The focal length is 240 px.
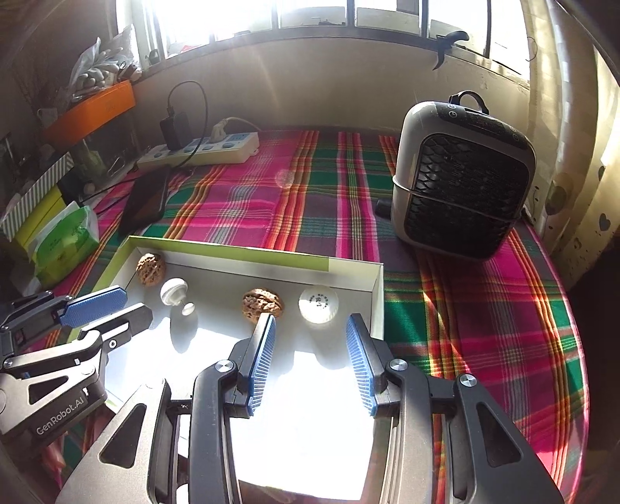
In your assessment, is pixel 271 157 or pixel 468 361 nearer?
pixel 468 361

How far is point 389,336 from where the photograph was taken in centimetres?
16.0

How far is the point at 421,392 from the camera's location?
6.2cm

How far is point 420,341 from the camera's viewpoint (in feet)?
0.509

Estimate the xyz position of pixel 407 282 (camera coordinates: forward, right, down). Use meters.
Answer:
(0.189, 0.084, 0.019)

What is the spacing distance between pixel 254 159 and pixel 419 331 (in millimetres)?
327

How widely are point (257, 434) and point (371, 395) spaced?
0.317 ft

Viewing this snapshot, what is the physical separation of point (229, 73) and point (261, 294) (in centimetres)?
46.5

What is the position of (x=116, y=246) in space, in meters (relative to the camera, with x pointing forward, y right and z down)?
(0.238, -0.251, -0.017)

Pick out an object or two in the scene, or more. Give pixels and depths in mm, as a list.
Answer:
- golf ball [318, 304]: 158 mm
- small fan heater [460, 182]: 144 mm

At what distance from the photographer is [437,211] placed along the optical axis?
0.168m

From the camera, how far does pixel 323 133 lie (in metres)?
0.404

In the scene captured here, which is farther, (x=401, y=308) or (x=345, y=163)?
(x=345, y=163)

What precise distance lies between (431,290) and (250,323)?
149mm

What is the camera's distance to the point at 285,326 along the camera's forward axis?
16.8 cm

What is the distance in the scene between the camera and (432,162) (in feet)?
0.475

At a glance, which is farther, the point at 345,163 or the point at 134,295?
the point at 345,163

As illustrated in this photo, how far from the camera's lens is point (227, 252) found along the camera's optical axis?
0.180 meters
